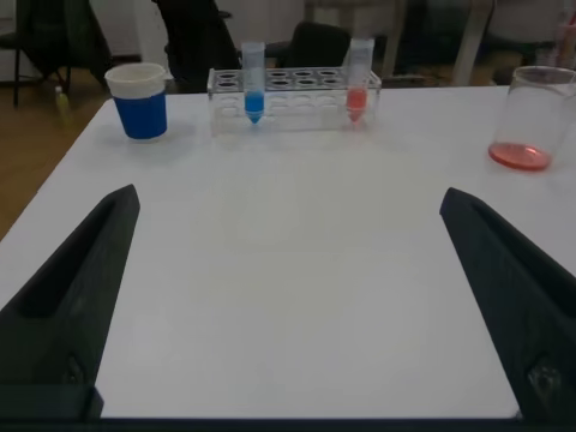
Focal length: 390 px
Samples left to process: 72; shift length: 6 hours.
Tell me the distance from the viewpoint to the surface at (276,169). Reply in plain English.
The surface at (276,169) sits about 0.481 m away.

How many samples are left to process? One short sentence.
There are 72 samples left to process.

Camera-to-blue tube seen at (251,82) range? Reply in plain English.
Estimated at 0.514 m.

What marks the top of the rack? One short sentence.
It has rows of round holes.

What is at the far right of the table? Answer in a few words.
A clear glass beaker or cup

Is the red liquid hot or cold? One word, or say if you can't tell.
Unknown

